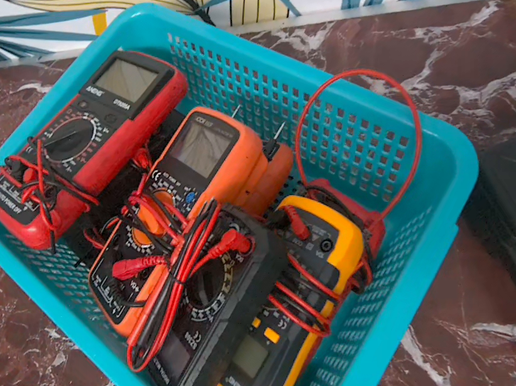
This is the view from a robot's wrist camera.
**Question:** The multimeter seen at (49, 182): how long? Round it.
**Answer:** approximately 7 inches

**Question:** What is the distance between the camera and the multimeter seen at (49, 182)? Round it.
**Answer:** approximately 13 inches

